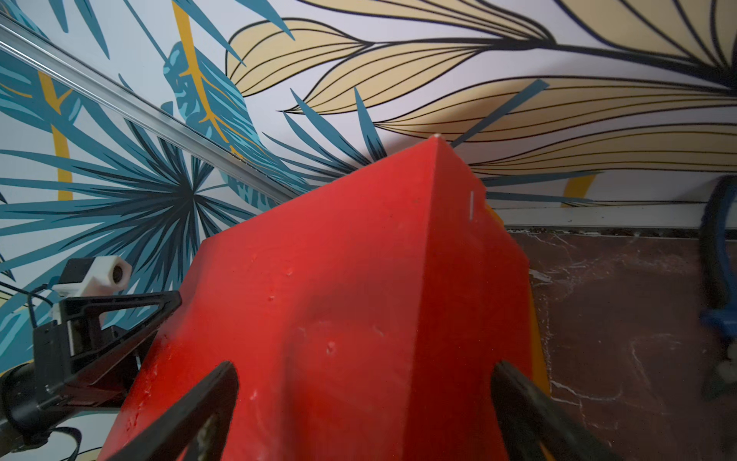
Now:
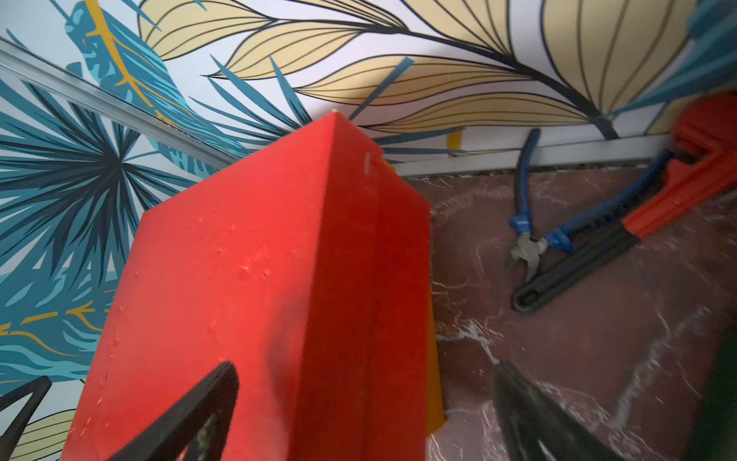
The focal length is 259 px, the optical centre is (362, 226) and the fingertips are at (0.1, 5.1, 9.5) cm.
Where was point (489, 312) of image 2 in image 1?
[670, 457]
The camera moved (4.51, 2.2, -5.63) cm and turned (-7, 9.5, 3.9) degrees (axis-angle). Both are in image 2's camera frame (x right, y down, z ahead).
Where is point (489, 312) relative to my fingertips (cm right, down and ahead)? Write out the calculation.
Match in image 1: (670, 457)
Lens distortion: small
With the camera's turn undone = (670, 457) rotated by (7, -9.5, -3.9) degrees = (575, 362)
Parallax in x = 575 − 489 = 86 px
Pixels from centre = 575 − 362 = 213 px
Depth = (focal length × move right − pixels from centre × move ahead) / parallax = (259 × 4.51 − 213 × (-5.63)) / 86 = (1168.09 − (-1199.19)) / 86 = 2367.28 / 86 = 27.5 cm
Right of the camera ≈ 13.6 cm
Down from the camera ≈ 8.5 cm
Offset = (right, down, depth) − fingertips = (13.6, 8.5, 27.5) − (0.1, 5.1, 9.5) = (13.5, 3.4, 18.0) cm
Between the fingers? no
